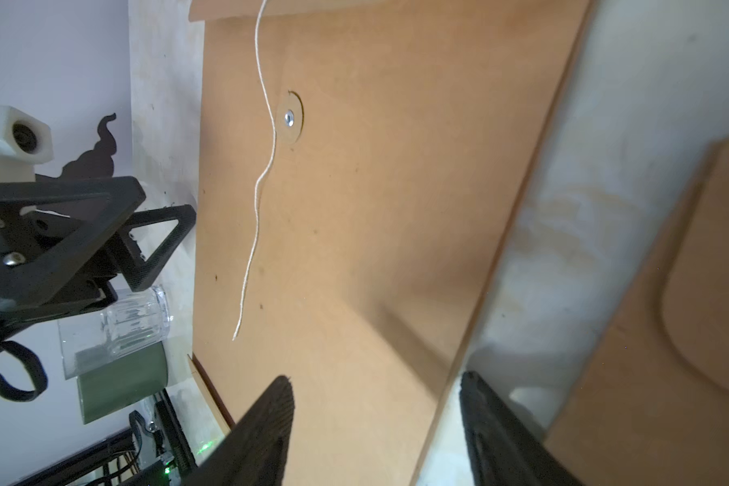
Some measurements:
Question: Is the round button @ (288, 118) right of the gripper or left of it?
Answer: Left

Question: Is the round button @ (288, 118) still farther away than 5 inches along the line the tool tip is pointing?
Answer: No

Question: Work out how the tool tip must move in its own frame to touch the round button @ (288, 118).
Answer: Left: 1.8 inches, up: 2.9 inches, forward: 3.6 inches

